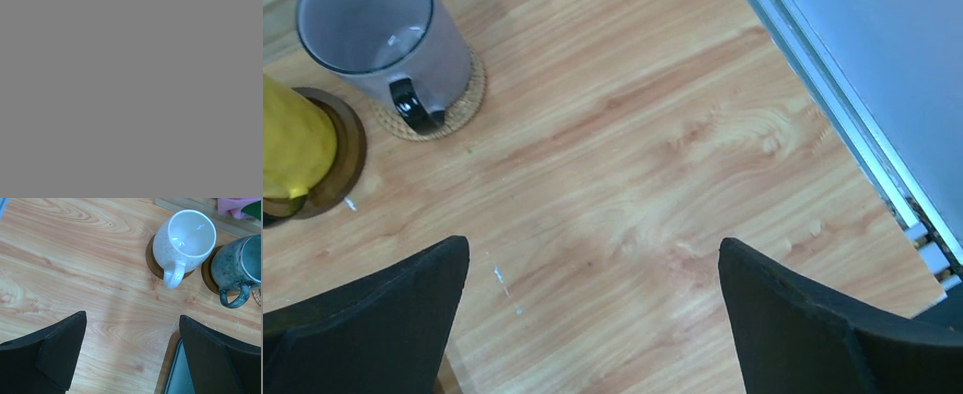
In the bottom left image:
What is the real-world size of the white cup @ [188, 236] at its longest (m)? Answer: Roughly 0.126 m.
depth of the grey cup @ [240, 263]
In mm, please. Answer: Roughly 243 mm.
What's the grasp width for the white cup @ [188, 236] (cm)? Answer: Roughly 8.8 cm.
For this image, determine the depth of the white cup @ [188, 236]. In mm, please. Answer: Roughly 300 mm.
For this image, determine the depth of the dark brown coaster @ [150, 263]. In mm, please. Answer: Roughly 315 mm.
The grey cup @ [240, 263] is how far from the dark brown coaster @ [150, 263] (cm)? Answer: Roughly 15.0 cm.
